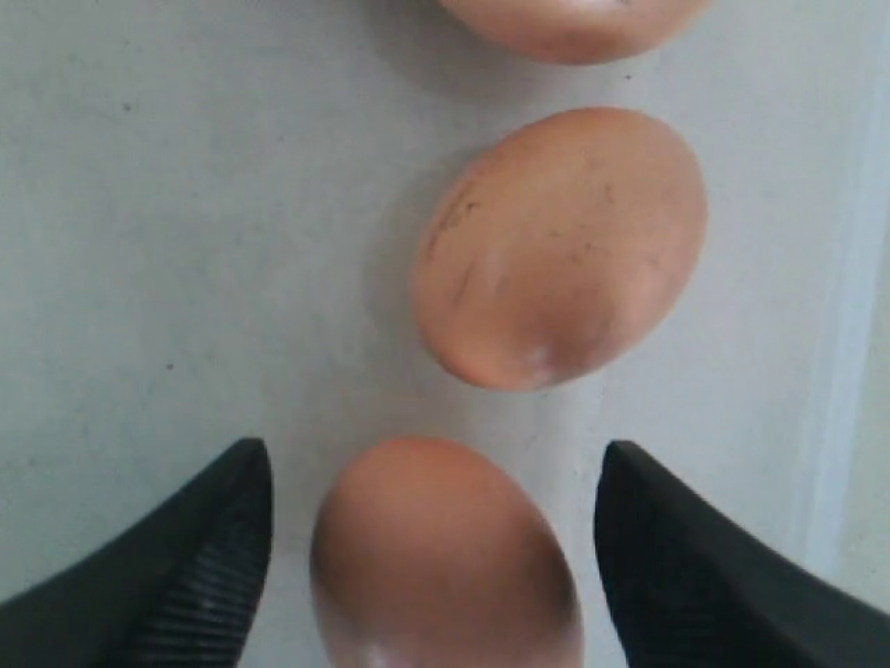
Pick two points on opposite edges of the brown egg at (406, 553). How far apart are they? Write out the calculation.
Physical size ≈ 4.0 cm
Edge pixels: (312, 553), (562, 553)
Apparent size = 562 - 312 = 250 px
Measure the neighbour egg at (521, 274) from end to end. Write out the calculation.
Physical size ≈ 5.5 cm
Edge pixels: (425, 344), (693, 153)
Apparent size = √((693 - 425)² + (344 - 153)²) = 329 px
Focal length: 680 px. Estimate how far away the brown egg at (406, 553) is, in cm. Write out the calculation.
Distance from the camera = focal length × physical size / apparent size = 680 × 4.0 / 250 = 10.9 cm
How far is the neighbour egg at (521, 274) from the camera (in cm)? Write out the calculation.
Distance from the camera = focal length × physical size / apparent size = 680 × 5.5 / 329 = 11.4 cm
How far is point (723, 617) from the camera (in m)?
0.074
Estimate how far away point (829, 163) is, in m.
0.169
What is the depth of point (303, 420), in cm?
13.7
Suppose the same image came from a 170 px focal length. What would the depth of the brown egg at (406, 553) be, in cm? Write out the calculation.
Distance from the camera = focal length × physical size / apparent size = 170 × 4.0 / 250 = 2.7 cm
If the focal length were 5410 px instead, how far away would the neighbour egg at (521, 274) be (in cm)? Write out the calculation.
Distance from the camera = focal length × physical size / apparent size = 5410 × 5.5 / 329 = 90.4 cm
